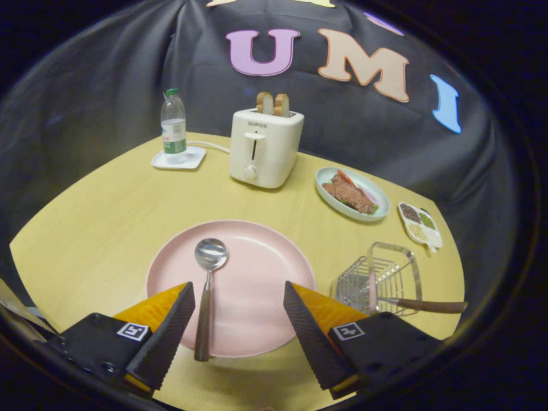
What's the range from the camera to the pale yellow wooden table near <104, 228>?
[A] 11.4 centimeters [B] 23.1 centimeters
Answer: [B] 23.1 centimeters
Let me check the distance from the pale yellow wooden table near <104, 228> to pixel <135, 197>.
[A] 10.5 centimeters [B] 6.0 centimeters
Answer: [A] 10.5 centimeters
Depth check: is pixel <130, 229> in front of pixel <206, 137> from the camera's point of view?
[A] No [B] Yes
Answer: [B] Yes
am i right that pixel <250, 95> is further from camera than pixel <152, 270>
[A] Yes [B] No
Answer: [A] Yes
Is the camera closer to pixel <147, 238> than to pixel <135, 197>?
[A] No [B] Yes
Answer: [B] Yes
